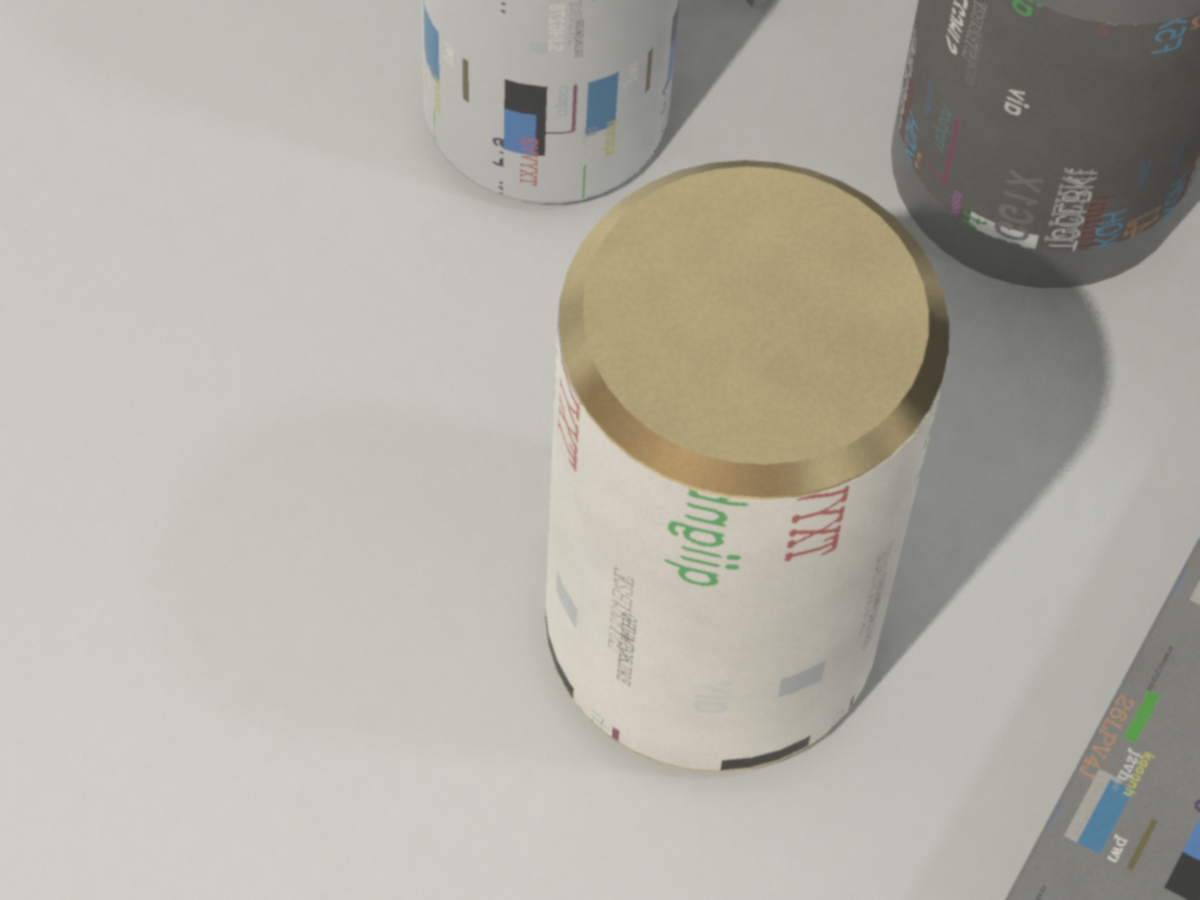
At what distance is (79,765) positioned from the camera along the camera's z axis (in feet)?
2.101

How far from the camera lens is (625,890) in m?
0.632

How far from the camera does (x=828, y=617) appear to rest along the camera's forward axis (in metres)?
0.589

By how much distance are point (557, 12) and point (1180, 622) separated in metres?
0.167

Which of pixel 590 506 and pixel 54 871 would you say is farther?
pixel 54 871

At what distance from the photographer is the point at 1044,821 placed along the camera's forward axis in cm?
64.1

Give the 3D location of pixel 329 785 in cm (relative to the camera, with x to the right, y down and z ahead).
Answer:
(-5.2, 6.5, 64.0)

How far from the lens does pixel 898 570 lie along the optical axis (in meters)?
0.667

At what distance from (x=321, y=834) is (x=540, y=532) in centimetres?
7.8

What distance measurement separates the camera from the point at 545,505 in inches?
26.42

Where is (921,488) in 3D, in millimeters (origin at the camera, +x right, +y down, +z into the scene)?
(66, 8, 676)

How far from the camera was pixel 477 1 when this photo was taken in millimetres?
645

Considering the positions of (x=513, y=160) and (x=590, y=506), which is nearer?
(x=590, y=506)

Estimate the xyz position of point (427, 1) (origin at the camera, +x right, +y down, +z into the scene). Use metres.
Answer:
(-0.035, -0.091, 0.667)

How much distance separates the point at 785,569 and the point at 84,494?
17.2 cm

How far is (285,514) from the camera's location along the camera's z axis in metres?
0.668

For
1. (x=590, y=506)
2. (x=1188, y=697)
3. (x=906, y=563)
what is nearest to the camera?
(x=590, y=506)

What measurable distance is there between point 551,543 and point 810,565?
0.067 m

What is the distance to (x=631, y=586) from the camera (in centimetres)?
58.2

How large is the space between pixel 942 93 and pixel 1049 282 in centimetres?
5.6

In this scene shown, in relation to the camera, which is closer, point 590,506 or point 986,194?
point 590,506

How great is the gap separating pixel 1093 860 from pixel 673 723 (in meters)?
0.083

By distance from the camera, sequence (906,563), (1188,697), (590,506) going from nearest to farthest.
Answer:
1. (590,506)
2. (1188,697)
3. (906,563)
